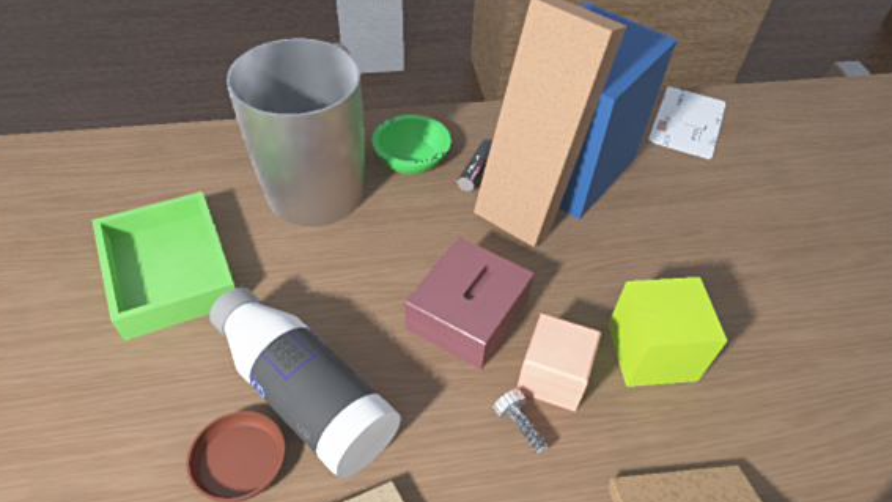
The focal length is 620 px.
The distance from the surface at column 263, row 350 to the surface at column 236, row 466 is 66 mm.
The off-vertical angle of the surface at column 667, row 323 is 90 deg.
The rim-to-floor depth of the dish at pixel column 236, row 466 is 9 mm.
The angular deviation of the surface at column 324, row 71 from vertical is 1 deg.
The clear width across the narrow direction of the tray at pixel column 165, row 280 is 64 mm.
